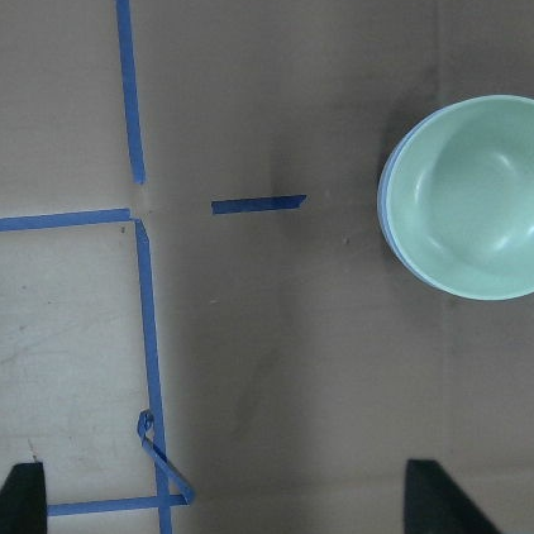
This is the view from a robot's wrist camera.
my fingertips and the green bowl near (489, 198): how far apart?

0.376 m

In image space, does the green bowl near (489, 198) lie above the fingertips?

yes

